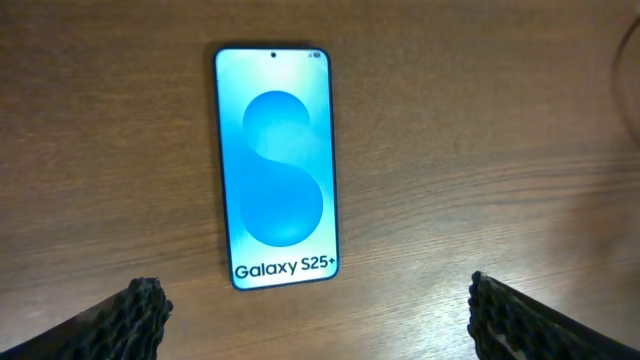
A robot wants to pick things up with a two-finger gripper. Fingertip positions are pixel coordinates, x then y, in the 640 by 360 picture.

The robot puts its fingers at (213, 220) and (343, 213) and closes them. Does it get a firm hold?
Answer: Yes

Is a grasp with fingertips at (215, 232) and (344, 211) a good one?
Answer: Yes

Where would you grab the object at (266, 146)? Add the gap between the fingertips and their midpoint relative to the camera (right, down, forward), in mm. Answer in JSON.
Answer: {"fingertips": [[209, 171], [339, 142]], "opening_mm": 90, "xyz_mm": [-29, -17, 219]}

